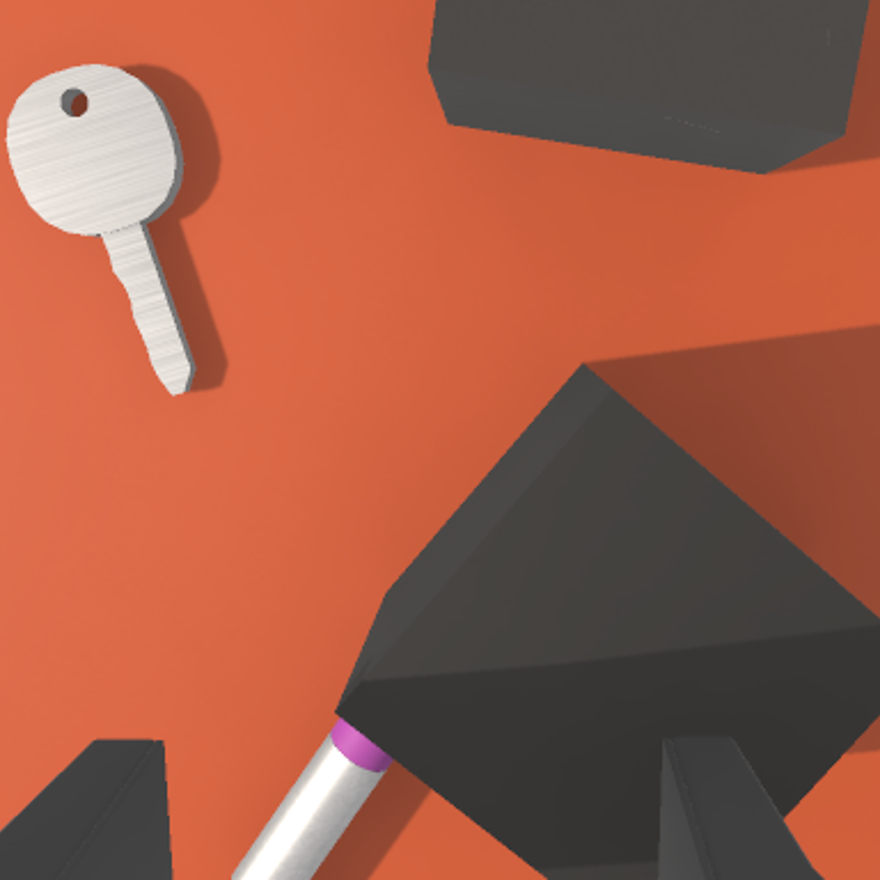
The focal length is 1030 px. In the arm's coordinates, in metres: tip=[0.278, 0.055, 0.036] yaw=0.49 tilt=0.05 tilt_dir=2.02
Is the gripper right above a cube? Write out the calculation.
Cube: pixel (610, 642)
Spot straight below the gripper: (448, 656)
Error right in the image ≈ 0.021 m
Error up in the image ≈ 0.018 m
Image right, in the arm's axes = (cos(yaw), sin(yaw)) = (cos(0.49), sin(0.49)) = (0.882, 0.471)
Image up, in the arm's axes = (-sin(yaw), cos(yaw)) = (-0.471, 0.882)
Move = error right * image right + error up * image up = 0.021 * (0.882, 0.471) + 0.018 * (-0.471, 0.882) = (0.010, 0.026) m
New position = tip + move = (0.278, 0.055) + (0.010, 0.026) = (0.288, 0.081) m
Distance to move = sqrt(0.010^2 + 0.026^2) = 0.028 m
Lined up (within 0.02 m)? 0.028 >= 0.02, so no
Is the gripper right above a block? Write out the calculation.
Block: pixel (654, 74)
Spot straight below the gripper: (448, 656)
Error right in the image ≈ 0.026 m
Error up in the image ≈ 0.081 m
Image right, in the arm's axes = (cos(yaw), sin(yaw)) = (cos(0.49), sin(0.49)) = (0.882, 0.471)
Image up, in the arm's axes = (-sin(yaw), cos(yaw)) = (-0.471, 0.882)
Move = error right * image right + error up * image up = 0.026 * (0.882, 0.471) + 0.081 * (-0.471, 0.882) = (-0.015, 0.084) m
New position = tip + move = (0.278, 0.055) + (-0.015, 0.084) = (0.263, 0.139) m
Distance to move = sqrt((-0.015)^2 + 0.084^2) = 0.085 m
Lined up (within 0.02 m)? 0.085 >= 0.02, so no
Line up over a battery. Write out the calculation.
Battery: pixel (317, 807)
Spot straight below the gripper: (448, 656)
Error right in the image ≈ -0.018 m
Error up in the image ≈ -0.020 m
Image right, in the arm's axes = (cos(yaw), sin(yaw)) = (cos(0.49), sin(0.49)) = (0.882, 0.471)
Image up, in the arm's axes = (-sin(yaw), cos(yaw)) = (-0.471, 0.882)
Move = error right * image right + error up * image up = -0.018 * (0.882, 0.471) + (-0.020) * (-0.471, 0.882) = (-0.006, -0.026) m
New position = tip + move = (0.278, 0.055) + (-0.006, -0.026) = (0.272, 0.029) m
Distance to move = sqrt((-0.006)^2 + (-0.026)^2) = 0.027 m
Lined up to begin with (within 0.02 m)? 0.027 >= 0.02, so no
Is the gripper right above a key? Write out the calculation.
Key: pixel (108, 186)
Spot straight below the gripper: (448, 656)
Error right in the image ≈ -0.048 m
Error up in the image ≈ 0.072 m
Image right, in the arm's axes = (cos(yaw), sin(yaw)) = (cos(0.49), sin(0.49)) = (0.882, 0.471)
Image up, in the arm's axes = (-sin(yaw), cos(yaw)) = (-0.471, 0.882)
Move = error right * image right + error up * image up = -0.048 * (0.882, 0.471) + 0.072 * (-0.471, 0.882) = (-0.076, 0.041) m
New position = tip + move = (0.278, 0.055) + (-0.076, 0.041) = (0.202, 0.096) m
Distance to move = sqrt((-0.076)^2 + 0.041^2) = 0.086 m
Lined up (within 0.02 m)? 0.086 >= 0.02, so no
